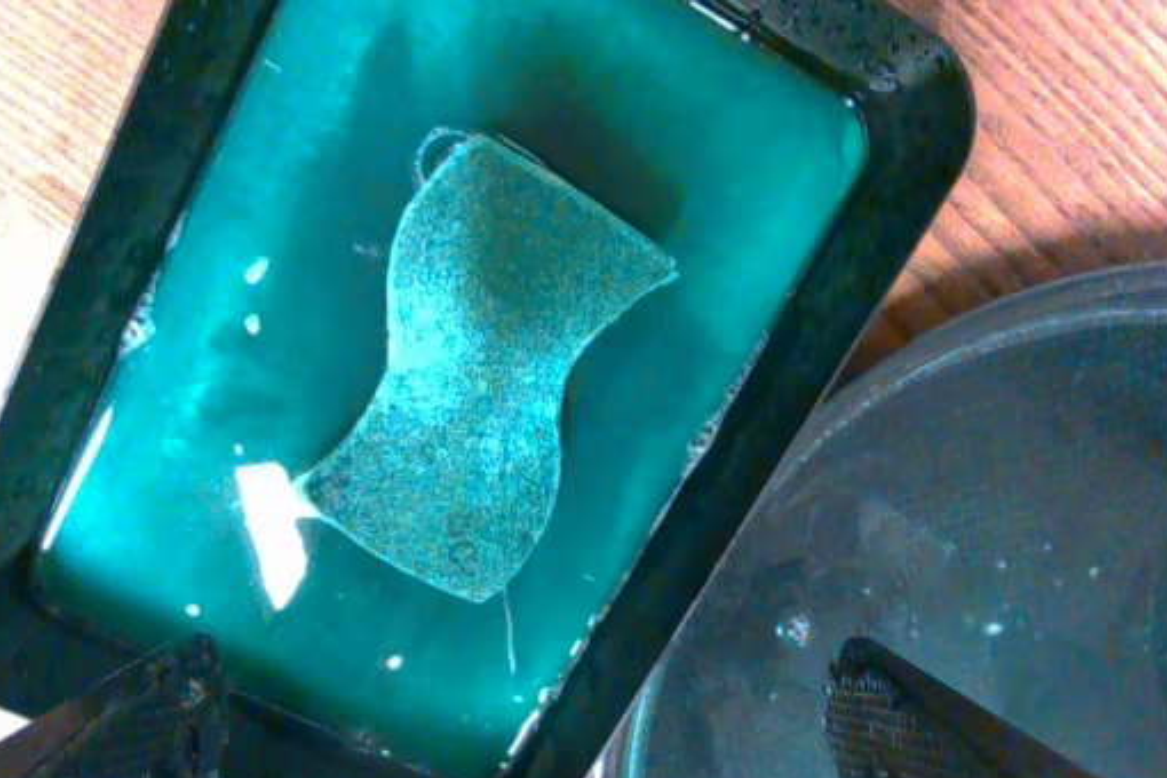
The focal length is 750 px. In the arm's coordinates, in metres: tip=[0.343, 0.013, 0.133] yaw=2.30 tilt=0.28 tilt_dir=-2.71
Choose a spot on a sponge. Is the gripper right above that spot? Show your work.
Sponge: pixel (477, 392)
Where the gripper would land: (489, 437)
Offset right in the image ≈ -0.004 m
Offset up in the image ≈ 0.014 m
Image right, in the arm's axes = (cos(yaw), sin(yaw)) = (cos(2.30), sin(2.30)) = (-0.666, 0.746)
Image up, in the arm's axes = (-sin(yaw), cos(yaw)) = (-0.746, -0.666)
Move = offset right × image right + offset up × image up = -0.004 × (-0.666, 0.746) + 0.014 × (-0.746, -0.666) = (-0.008, -0.012) m
Goal = tip + move = (0.343, 0.013) + (-0.008, -0.012) = (0.335, 0.001) m
Length of the move = √((-0.008)² + (-0.012)²) = 0.014 m
Lined up (within 0.02 m)? 0.014 < 0.02, so yes
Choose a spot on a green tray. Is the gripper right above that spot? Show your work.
Green tray: pixel (88, 392)
Where the gripper would land: (489, 437)
Offset right in the image ≈ -0.116 m
Offset up in the image ≈ 0.015 m
Image right, in the arm's axes = (cos(yaw), sin(yaw)) = (cos(2.30), sin(2.30)) = (-0.666, 0.746)
Image up, in the arm's axes = (-sin(yaw), cos(yaw)) = (-0.746, -0.666)
Move = offset right × image right + offset up × image up = -0.116 × (-0.666, 0.746) + 0.015 × (-0.746, -0.666) = (0.066, -0.097) m
Goal = tip + move = (0.343, 0.013) + (0.066, -0.097) = (0.409, -0.084) m
Length of the move = √(0.066² + (-0.097)²) = 0.117 m
Lined up (within 0.02 m)? 0.117 ≥ 0.02, so no
